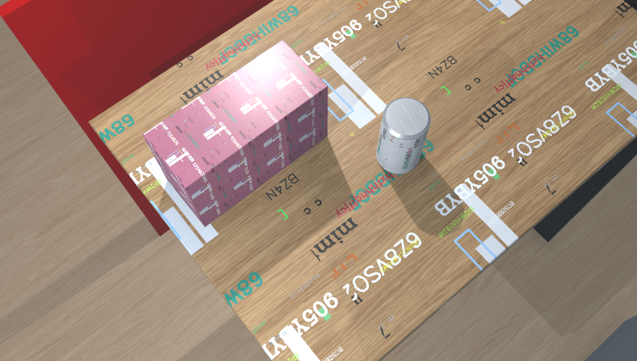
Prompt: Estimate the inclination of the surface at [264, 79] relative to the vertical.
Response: about 90°

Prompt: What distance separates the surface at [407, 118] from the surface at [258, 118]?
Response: about 202 mm

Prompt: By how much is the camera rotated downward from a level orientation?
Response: about 66°

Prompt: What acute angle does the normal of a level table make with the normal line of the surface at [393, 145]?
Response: about 90°

